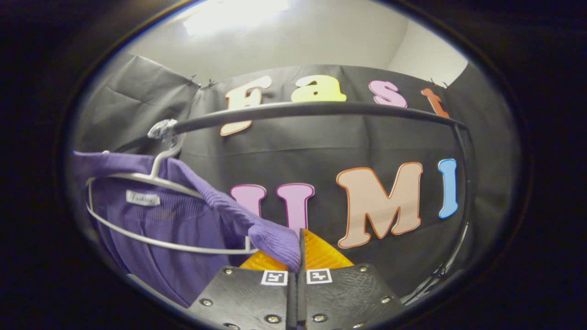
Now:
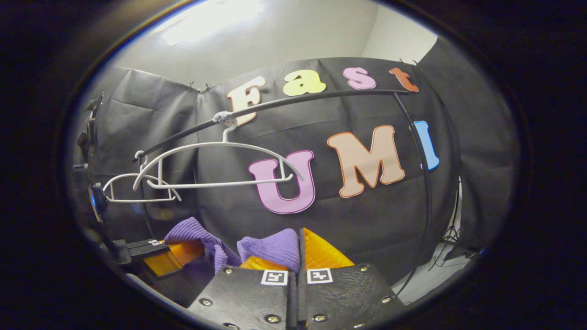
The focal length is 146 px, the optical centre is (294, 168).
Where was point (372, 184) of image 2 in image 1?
[381, 235]
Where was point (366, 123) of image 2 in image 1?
[390, 156]
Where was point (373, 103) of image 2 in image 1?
[403, 131]
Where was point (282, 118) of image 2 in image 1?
[283, 133]
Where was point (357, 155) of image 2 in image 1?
[372, 200]
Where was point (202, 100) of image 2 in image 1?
[200, 97]
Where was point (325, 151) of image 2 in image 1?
[331, 190]
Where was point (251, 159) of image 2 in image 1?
[235, 180]
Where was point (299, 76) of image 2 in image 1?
[314, 82]
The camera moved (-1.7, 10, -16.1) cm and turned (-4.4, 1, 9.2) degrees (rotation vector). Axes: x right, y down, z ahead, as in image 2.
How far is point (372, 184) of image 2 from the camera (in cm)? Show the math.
Match in image 1: (381, 235)
Lens distortion: too large to triangulate
Depth ≈ 55.7 cm
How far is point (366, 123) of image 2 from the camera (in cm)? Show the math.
Match in image 1: (390, 156)
Lens distortion: too large to triangulate
Depth ≈ 59.0 cm
